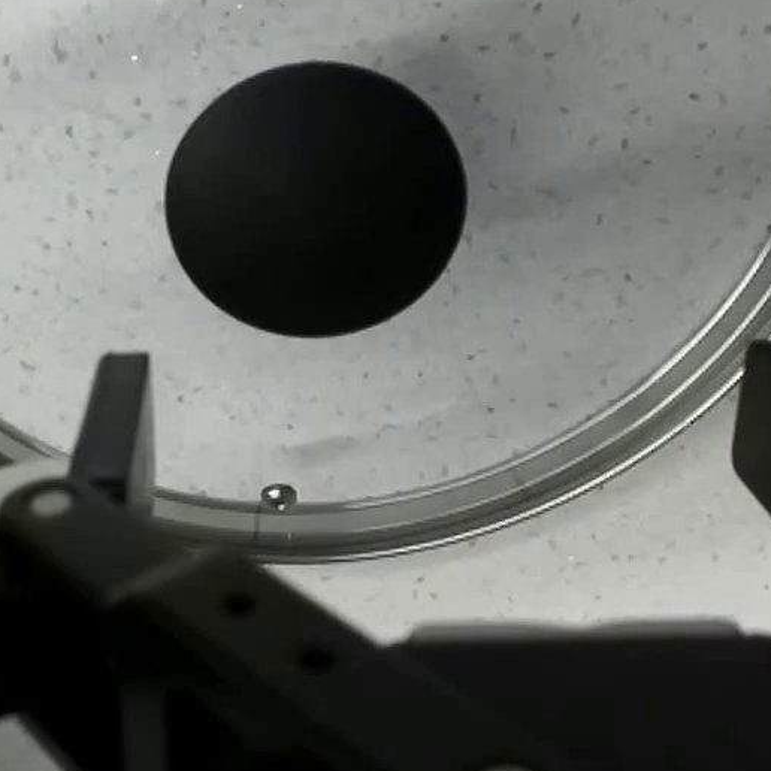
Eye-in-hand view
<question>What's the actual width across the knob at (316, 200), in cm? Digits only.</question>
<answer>5.8</answer>
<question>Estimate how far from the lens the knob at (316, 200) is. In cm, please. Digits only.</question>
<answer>20.9</answer>
